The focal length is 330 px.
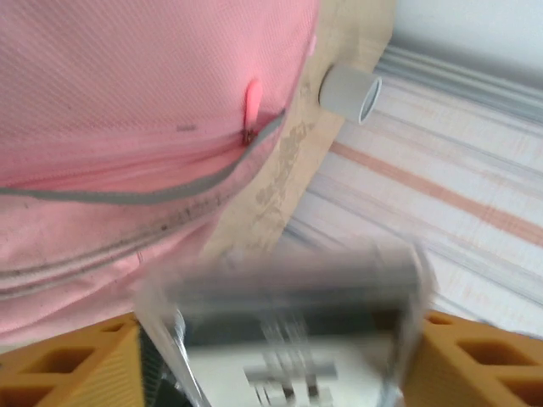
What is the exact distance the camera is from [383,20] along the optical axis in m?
0.64

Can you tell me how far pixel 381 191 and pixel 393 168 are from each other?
0.193 feet

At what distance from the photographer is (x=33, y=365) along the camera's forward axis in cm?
6.6

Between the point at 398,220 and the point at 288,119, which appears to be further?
the point at 398,220

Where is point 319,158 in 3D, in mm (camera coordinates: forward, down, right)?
(692, -92, 106)

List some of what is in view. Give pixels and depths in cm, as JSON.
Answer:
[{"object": "book", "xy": [288, 338], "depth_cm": 7.0}]

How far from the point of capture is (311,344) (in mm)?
71

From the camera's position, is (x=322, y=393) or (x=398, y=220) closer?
(x=322, y=393)

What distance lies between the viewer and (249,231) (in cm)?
53.7

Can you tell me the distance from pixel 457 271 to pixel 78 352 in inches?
28.86

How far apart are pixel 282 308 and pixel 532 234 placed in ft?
2.53

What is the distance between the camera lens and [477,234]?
668mm

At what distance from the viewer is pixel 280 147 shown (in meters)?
0.49

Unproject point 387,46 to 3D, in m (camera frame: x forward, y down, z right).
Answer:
(0.794, -0.378, 0.286)

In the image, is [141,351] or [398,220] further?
[398,220]

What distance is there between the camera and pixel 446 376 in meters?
0.07

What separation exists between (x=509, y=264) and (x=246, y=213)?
533 mm

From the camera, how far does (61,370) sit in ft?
0.24
